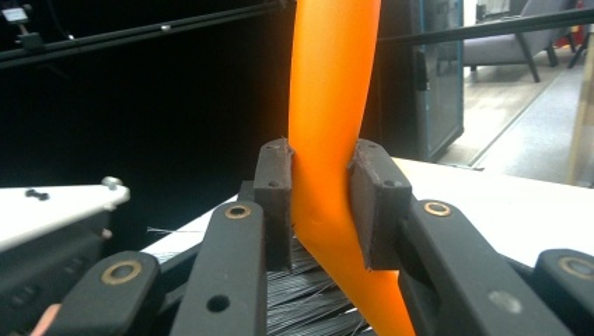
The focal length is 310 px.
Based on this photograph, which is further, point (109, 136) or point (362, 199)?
point (109, 136)

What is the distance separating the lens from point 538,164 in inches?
64.48

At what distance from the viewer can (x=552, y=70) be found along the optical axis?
2.953m

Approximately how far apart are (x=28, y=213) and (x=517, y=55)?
10.820 ft

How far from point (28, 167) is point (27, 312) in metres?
0.812

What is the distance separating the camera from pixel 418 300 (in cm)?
6.7

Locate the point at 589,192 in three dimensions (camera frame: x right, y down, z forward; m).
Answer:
(0.384, 0.033, 0.398)

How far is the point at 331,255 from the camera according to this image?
9.8 centimetres

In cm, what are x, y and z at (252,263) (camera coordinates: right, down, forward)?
(-0.8, 1.7, 5.4)

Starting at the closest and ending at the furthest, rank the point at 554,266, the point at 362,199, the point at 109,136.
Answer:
the point at 554,266 → the point at 362,199 → the point at 109,136

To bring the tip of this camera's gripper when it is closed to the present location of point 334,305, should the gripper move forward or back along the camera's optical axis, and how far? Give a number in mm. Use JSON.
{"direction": "forward", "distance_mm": 198}

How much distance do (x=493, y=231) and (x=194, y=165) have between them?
2.769 ft

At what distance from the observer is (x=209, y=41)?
3.117 feet

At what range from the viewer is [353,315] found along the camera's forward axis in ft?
0.970

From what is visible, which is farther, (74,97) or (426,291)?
(74,97)

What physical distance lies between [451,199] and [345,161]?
0.387 meters

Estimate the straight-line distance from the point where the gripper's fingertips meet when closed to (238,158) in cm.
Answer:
99.5

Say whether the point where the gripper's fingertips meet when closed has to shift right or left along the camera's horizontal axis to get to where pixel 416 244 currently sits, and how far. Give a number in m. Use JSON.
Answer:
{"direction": "right", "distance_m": 0.018}

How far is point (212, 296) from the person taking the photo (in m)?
0.048

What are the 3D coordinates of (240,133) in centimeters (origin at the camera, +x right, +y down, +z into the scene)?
(-19.8, -12.0, 107.3)

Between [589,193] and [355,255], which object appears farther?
[589,193]

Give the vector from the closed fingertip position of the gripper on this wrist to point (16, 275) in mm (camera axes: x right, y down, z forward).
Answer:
(-115, 34, 2)

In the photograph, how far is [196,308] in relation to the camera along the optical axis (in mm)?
45

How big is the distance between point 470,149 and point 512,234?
1837 millimetres

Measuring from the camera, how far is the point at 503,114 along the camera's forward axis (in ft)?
7.549

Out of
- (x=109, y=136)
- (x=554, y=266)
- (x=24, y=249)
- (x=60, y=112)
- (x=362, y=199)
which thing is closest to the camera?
(x=554, y=266)

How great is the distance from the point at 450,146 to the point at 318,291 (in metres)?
2.000
